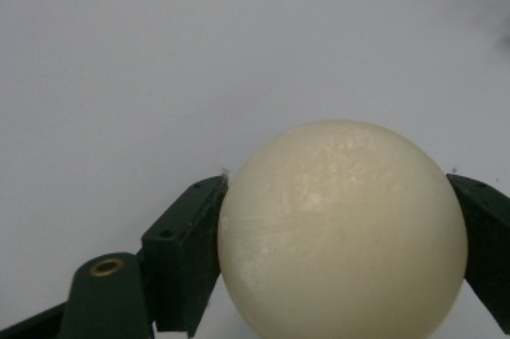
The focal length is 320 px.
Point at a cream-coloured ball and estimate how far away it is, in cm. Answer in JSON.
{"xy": [343, 237], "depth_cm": 7.2}
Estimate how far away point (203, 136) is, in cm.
19.6
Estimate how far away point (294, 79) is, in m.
0.216
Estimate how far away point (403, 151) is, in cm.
8.3
